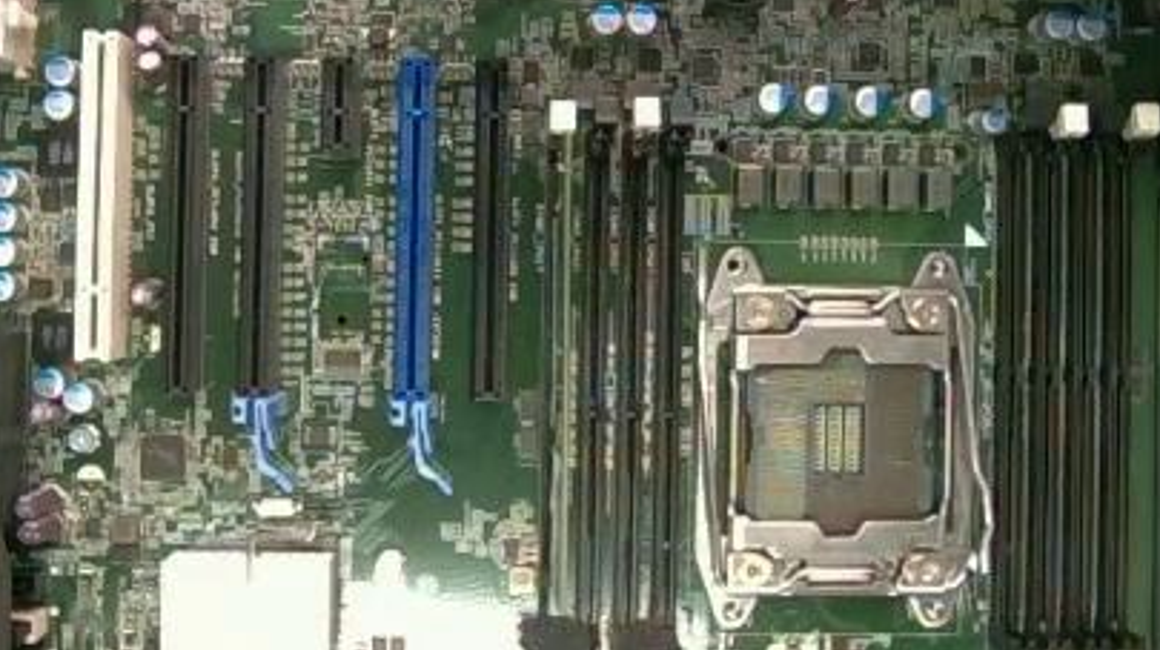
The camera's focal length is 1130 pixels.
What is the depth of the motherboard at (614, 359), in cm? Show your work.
Actual size ≈ 30.5 cm
Edge pixels: (37, 372), (1151, 348)
Size in the image = √((1151 − 37)² + (372 − 348)²) = 1114 px
Distance = focal length × actual size / size in the image = 1130 × 30.5 / 1114 = 30.9 cm
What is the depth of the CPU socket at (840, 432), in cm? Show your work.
Actual size ≈ 8.3 cm
Edge pixels: (836, 287), (846, 593)
Size in the image = √((846 − 836)² + (593 − 287)²) = 306 px
Distance = focal length × actual size / size in the image = 1130 × 8.3 / 306 = 30.7 cm
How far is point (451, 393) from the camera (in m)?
0.308
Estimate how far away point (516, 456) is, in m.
0.308
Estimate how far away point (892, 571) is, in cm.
30.8
